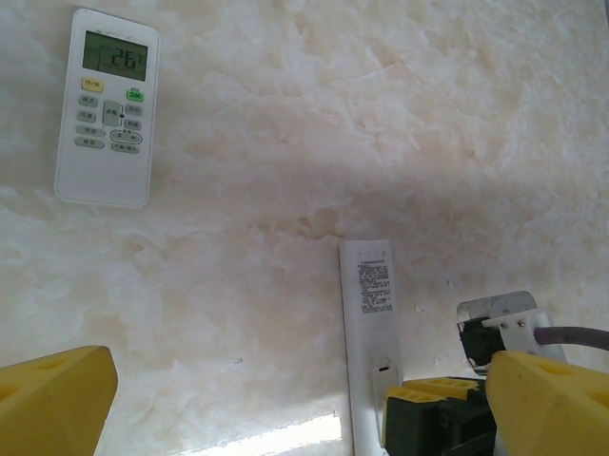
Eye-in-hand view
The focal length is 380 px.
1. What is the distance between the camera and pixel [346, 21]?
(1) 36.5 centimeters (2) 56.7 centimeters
1
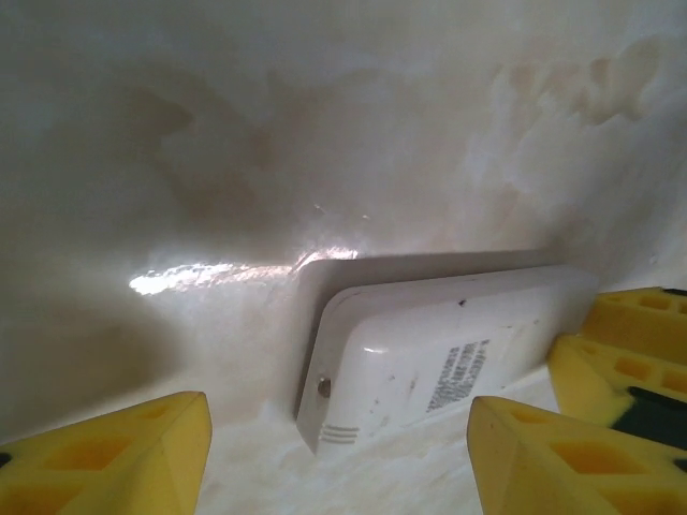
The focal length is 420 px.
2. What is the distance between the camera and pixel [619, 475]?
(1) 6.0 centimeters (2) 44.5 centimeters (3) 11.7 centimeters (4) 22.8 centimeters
1
